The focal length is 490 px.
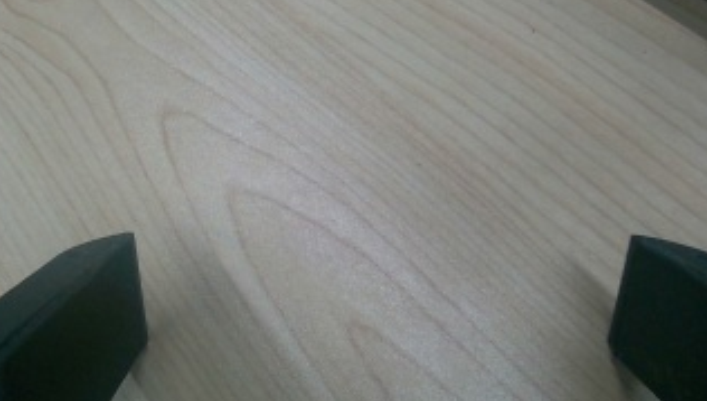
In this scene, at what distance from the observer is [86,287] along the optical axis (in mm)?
71

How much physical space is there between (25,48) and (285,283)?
0.123 meters

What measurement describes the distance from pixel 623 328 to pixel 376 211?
6.8 cm

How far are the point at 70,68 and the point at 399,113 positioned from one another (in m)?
0.110

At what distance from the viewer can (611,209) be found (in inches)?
5.83

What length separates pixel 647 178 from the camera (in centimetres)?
15.1

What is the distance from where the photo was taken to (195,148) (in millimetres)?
147

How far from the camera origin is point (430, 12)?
0.183m

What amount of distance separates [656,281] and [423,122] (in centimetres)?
8.8

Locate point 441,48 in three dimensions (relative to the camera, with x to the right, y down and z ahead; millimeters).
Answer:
(31, -53, 175)

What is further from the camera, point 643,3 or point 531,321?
point 643,3

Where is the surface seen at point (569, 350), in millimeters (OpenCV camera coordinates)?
(55, 38, 125)

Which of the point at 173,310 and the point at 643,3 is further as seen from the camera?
the point at 643,3

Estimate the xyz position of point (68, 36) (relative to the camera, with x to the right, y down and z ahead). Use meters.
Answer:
(-0.099, -0.057, 0.165)

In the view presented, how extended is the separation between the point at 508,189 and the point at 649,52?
8.0 centimetres

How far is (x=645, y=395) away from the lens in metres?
0.123

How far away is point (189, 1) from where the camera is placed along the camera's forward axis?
179 millimetres

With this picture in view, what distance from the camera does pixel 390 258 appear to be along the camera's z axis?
0.444 ft

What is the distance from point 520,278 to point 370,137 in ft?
0.201

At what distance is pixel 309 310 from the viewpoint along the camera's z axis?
0.126 meters

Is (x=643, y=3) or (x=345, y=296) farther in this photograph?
(x=643, y=3)
